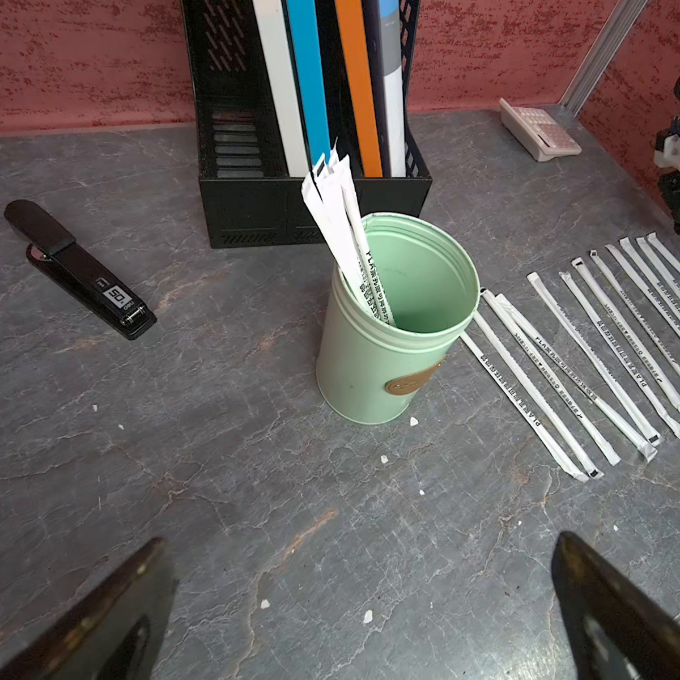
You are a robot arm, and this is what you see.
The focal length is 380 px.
In the photo, does the black stapler appear to the left of the hand?
Answer: yes
Along the gripper's pointing direction, would the black stapler lie beyond a 140 millimeters advance?
Answer: yes
How far the fingers are from the mint-green cup, in mm?
Answer: I'd put it at 182 millimeters.
